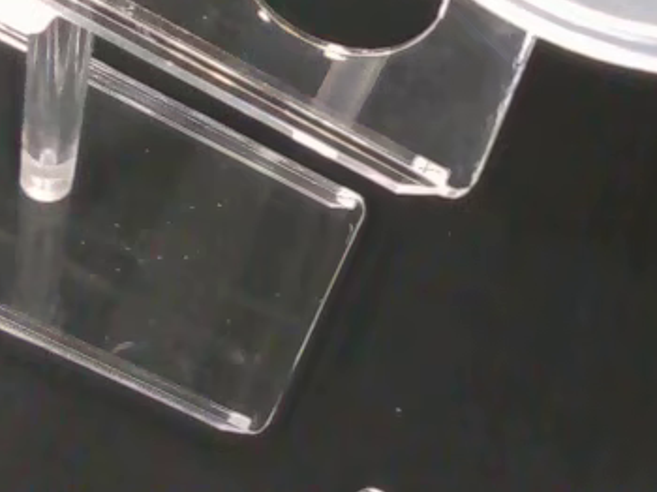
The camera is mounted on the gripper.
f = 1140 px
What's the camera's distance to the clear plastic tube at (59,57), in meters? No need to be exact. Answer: 0.30 m
